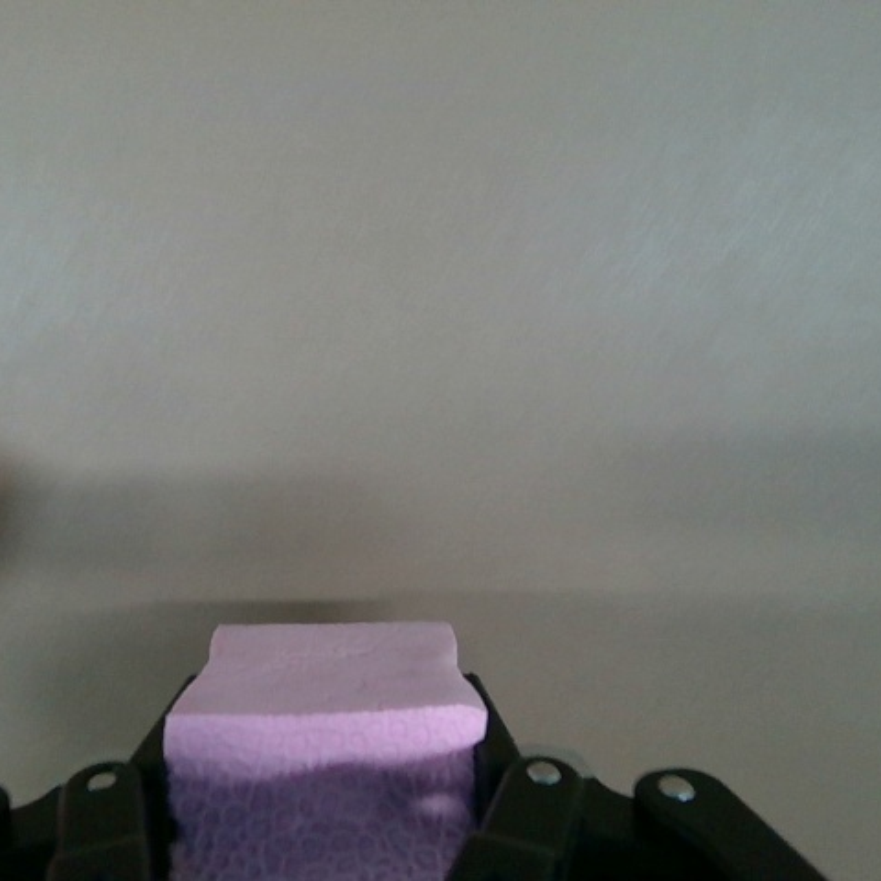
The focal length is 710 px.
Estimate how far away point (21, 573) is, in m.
0.255
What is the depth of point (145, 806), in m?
0.114
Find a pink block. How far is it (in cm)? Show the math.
Location: (318, 744)
Edges: (164, 751), (472, 751)
Apparent size = 472 - 164 = 308 px
Real size ≈ 5.2 cm
Depth = focal length · real size / apparent size = 710 · 5.2 / 308 = 12.0 cm
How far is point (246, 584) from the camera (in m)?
0.249
